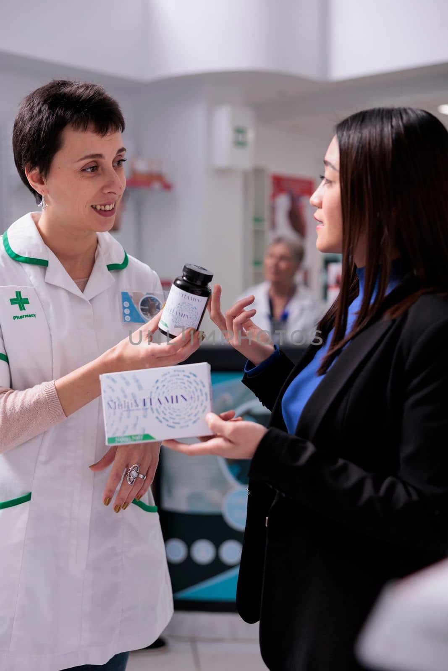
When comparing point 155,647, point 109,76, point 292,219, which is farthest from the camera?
point 292,219

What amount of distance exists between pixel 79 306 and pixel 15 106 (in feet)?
13.5

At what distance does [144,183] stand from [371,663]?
197 inches

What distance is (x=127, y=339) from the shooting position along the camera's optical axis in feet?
3.73

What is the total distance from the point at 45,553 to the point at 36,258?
1.90 feet

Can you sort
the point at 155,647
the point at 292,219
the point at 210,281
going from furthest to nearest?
the point at 292,219, the point at 155,647, the point at 210,281

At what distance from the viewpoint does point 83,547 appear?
1309mm

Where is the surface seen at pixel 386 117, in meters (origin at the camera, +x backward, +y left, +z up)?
(-0.98, -0.24, 0.33)

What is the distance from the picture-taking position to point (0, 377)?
4.06 ft

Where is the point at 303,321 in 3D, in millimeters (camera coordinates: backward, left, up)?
(-4734, -580, 105)

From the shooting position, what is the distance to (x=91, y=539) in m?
1.33

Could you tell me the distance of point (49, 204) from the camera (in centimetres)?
133

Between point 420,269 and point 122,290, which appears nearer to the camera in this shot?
point 420,269

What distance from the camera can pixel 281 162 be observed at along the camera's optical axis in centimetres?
704

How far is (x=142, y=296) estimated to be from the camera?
141 cm

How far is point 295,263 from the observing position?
477 centimetres

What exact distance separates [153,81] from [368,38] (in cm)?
167

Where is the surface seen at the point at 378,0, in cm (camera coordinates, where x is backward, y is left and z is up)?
(-464, -110, 239)

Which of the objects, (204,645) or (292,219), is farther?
(292,219)

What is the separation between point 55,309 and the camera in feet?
4.22

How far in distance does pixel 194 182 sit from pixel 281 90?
3.64ft

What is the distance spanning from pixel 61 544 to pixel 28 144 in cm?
79
